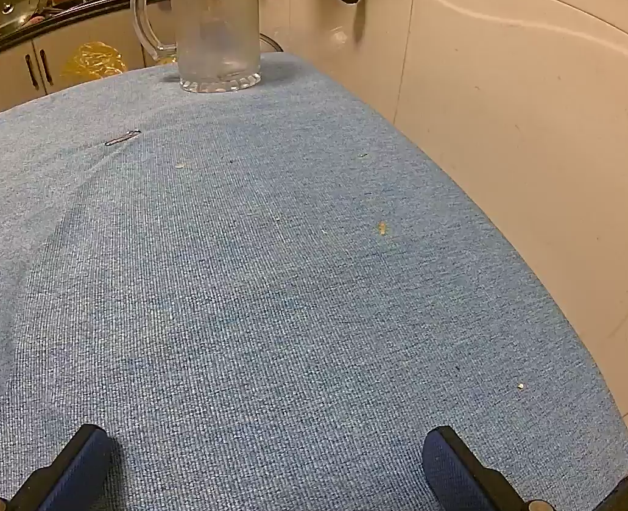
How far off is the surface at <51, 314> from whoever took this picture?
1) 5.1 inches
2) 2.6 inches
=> 1
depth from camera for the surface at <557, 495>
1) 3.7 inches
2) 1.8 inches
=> 1
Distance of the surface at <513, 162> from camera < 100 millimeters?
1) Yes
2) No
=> 2
